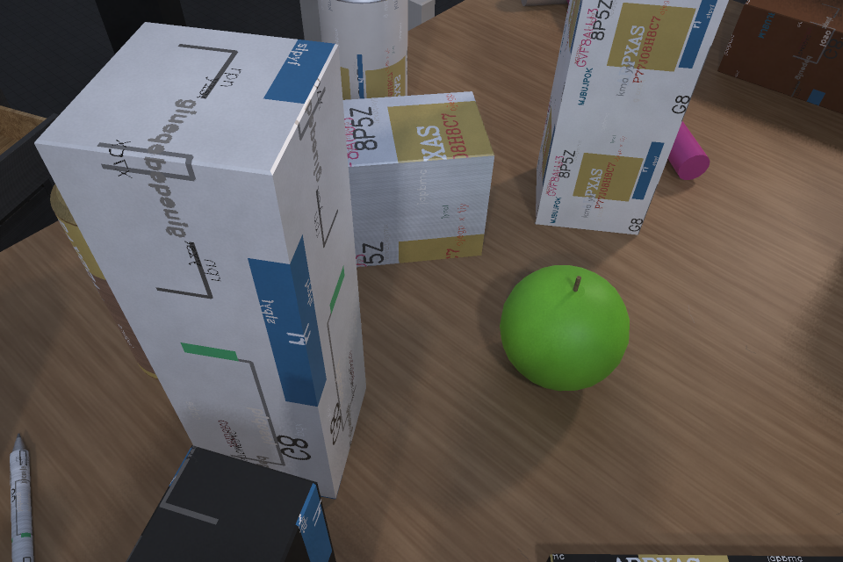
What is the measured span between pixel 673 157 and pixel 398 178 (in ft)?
0.80

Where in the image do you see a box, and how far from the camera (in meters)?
(226, 234), 0.197 meters

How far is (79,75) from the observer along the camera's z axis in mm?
2119

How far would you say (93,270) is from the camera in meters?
0.31

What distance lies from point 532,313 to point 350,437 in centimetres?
12.0

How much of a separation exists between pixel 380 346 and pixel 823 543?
0.846 feet

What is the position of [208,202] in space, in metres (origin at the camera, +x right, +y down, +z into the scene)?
(-0.061, -0.023, 0.188)

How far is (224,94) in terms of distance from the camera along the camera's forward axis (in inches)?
7.81

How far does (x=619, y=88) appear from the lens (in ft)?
1.27

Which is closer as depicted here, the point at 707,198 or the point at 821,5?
the point at 707,198

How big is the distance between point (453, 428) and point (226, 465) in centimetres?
21.2

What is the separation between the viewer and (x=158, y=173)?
7.19 inches

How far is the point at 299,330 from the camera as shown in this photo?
9.01 inches

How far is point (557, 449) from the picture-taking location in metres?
0.36

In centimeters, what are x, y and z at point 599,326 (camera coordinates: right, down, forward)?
(9.3, 2.4, 34.3)

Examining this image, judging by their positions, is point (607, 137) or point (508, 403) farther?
point (607, 137)

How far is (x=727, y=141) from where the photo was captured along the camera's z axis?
1.800 feet

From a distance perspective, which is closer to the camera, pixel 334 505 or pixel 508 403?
pixel 334 505
